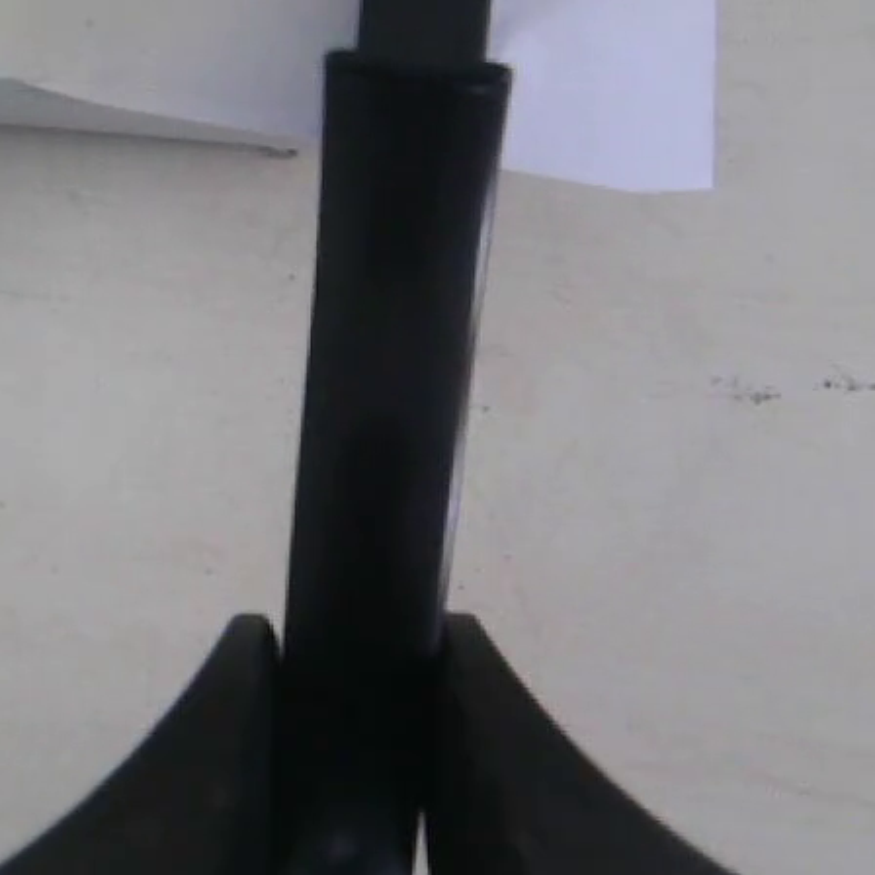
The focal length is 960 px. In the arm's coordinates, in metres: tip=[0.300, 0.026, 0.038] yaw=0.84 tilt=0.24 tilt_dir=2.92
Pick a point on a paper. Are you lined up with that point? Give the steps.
Paper: at (579, 98)
Where the gripper would land: (350, 689)
Offset right in the picture ≈ 0.028 m
Offset up in the picture ≈ 0.076 m
Picture right, in the arm's axes = (cos(yaw), sin(yaw)) = (cos(0.84), sin(0.84)) = (0.667, 0.745)
Picture up, in the arm's axes = (-sin(yaw), cos(yaw)) = (-0.745, 0.667)
Move = offset right × picture right + offset up × picture up = 0.028 × (0.667, 0.745) + 0.076 × (-0.745, 0.667) = (-0.038, 0.072) m
Goal = tip + move = (0.300, 0.026) + (-0.038, 0.072) = (0.262, 0.098) m
Distance to move = √((-0.038)² + 0.072²) = 0.081 m
Lined up (within 0.02 m)? 0.081 ≥ 0.02, so no
